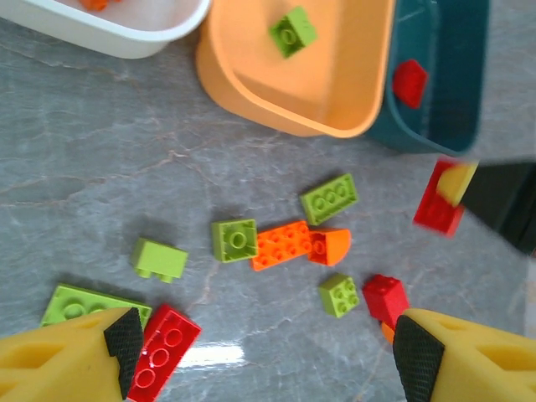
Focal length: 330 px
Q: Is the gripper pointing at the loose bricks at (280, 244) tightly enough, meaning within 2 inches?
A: No
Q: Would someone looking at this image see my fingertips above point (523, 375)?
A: Yes
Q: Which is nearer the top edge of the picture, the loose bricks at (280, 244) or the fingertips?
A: The loose bricks at (280, 244)
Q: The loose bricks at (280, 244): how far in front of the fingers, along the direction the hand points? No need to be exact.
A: About 7 inches
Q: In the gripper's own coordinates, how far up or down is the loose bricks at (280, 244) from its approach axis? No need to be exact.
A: 4 inches down
